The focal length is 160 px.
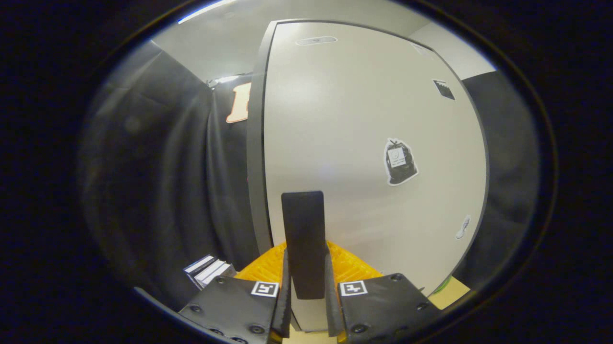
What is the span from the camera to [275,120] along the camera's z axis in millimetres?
142

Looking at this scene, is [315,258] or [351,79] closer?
[315,258]

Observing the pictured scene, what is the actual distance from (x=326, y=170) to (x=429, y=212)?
0.445ft

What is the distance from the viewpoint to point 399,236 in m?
0.137

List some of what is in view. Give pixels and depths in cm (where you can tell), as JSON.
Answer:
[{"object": "black vertical bar handle", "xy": [302, 224], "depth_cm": 10.6}, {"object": "small dark sticker", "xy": [444, 89]}, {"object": "white shoe cabinet door", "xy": [364, 120], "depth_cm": 13.8}, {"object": "small shoe sticker", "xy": [463, 227]}, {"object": "black bag", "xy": [399, 161], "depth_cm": 13.6}]

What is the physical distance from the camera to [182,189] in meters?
0.605

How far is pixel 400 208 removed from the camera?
5.37 inches

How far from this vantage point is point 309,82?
0.463ft

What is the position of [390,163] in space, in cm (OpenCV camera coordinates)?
(8.0, -1.0, 13.6)

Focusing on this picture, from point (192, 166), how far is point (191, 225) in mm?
362

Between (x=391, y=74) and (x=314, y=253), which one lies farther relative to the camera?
(x=391, y=74)

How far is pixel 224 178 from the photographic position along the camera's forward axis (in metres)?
0.727

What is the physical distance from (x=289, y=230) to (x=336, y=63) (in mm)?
204

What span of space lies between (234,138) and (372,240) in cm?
78.8

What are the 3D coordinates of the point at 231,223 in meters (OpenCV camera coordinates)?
(-0.397, 0.304, 0.715)

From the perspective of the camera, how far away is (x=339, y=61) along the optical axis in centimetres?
14.1

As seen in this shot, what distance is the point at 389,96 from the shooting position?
137 mm
